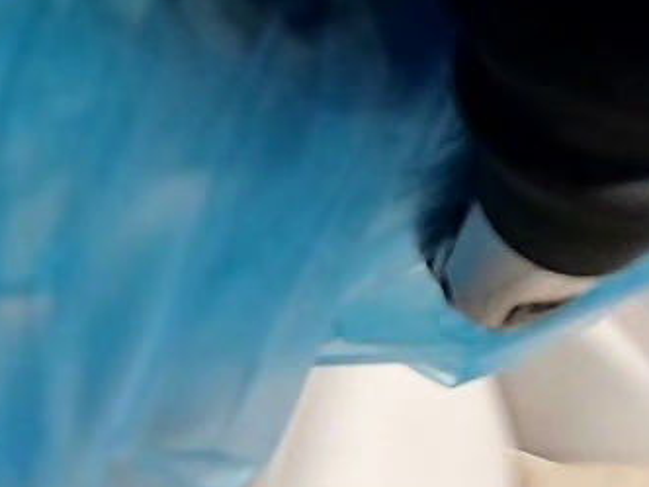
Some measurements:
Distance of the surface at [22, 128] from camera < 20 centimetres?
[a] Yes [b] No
a
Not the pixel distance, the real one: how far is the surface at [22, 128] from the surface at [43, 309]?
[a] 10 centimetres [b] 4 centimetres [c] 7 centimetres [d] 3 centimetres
b
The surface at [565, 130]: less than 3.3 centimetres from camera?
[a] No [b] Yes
a
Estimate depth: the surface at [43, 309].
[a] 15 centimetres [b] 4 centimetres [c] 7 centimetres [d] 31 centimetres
a
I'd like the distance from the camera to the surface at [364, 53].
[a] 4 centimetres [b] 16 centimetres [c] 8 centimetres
c
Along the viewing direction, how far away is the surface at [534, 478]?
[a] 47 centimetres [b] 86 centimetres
b
